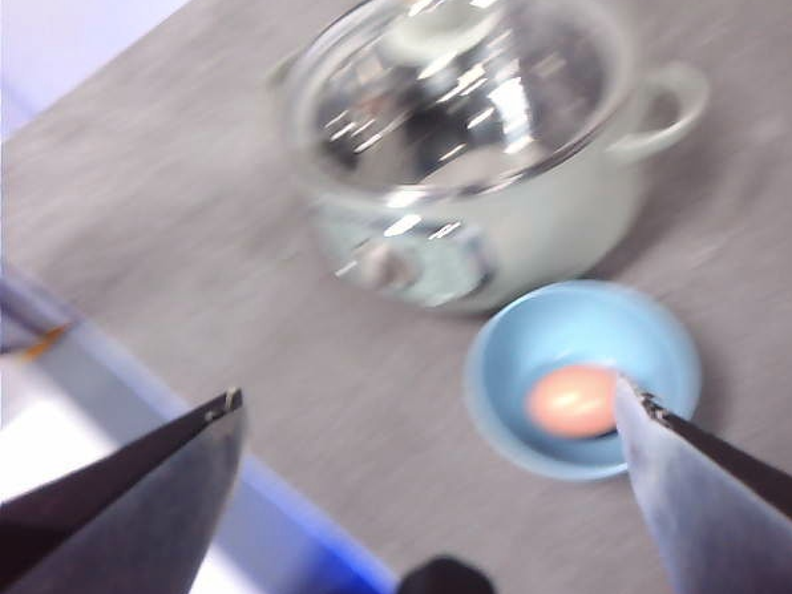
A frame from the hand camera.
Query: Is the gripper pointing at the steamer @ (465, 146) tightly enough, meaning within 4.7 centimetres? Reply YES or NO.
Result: YES
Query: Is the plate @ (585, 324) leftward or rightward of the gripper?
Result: Right
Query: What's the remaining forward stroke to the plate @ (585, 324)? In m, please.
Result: Roughly 0.235 metres
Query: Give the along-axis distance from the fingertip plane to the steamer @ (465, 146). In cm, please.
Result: Roughly 40.9 centimetres
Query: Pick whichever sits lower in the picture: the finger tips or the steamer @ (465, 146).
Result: The finger tips
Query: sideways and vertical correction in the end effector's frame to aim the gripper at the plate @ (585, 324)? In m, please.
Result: Right 0.097 metres / down 0.088 metres
